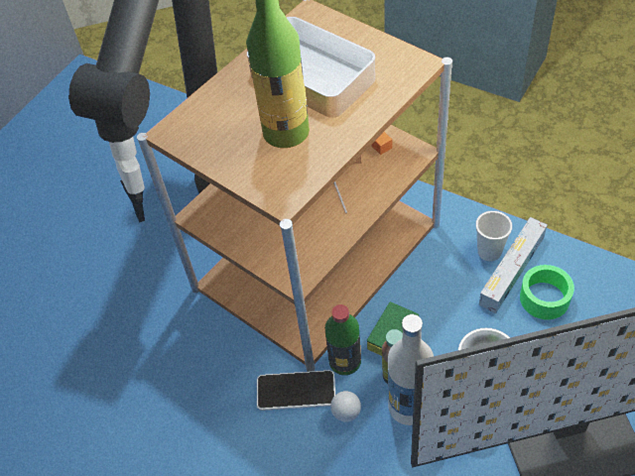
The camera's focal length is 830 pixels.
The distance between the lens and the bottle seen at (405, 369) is 1.35 m.
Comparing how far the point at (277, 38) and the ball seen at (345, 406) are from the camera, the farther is the ball seen at (345, 406).
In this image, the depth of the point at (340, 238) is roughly 1.47 m.
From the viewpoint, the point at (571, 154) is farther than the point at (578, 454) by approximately 1.64 m.
